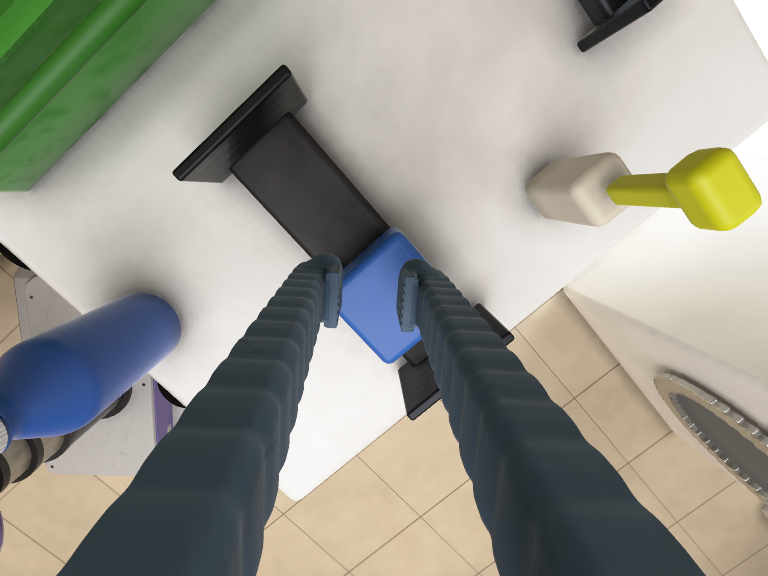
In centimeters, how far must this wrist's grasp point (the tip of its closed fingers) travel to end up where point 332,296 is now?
4.1

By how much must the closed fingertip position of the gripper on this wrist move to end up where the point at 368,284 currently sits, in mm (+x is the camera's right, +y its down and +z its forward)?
(-3, -5, 55)

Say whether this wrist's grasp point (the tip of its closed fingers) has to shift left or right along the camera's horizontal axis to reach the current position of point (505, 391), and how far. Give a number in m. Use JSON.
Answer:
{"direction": "right", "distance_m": 0.046}

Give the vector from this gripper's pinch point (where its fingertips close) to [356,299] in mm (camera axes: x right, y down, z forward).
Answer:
(-14, 8, 58)

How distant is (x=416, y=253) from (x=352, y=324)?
83mm

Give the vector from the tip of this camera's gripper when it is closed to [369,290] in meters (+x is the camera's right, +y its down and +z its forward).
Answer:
(-0.002, 0.000, 0.057)

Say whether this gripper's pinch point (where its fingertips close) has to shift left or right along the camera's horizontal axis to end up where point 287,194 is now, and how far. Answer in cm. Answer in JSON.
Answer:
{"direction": "left", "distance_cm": 8.1}

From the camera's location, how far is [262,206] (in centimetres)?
42.6

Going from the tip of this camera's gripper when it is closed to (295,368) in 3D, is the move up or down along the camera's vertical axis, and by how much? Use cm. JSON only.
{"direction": "down", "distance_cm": 2.5}

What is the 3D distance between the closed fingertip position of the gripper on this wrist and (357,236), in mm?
119

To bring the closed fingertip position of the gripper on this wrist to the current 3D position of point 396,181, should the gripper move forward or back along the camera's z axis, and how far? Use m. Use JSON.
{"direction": "forward", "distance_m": 0.125}

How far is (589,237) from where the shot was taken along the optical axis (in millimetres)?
451

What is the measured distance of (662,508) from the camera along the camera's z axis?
62.08 inches

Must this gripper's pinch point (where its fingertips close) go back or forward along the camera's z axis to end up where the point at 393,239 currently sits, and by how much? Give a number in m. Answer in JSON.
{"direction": "forward", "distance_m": 0.049}

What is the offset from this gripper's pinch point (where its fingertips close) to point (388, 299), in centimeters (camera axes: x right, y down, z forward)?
(1.4, 0.8, 5.9)

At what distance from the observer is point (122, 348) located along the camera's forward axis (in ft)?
1.122

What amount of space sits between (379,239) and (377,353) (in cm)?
10.4

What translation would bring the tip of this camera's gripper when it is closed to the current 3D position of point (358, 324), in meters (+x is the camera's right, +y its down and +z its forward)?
(-0.012, 0.030, 0.063)

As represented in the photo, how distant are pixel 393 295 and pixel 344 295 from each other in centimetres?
4.2

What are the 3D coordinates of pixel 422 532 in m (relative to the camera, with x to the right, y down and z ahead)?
(0.142, 0.903, 1.545)
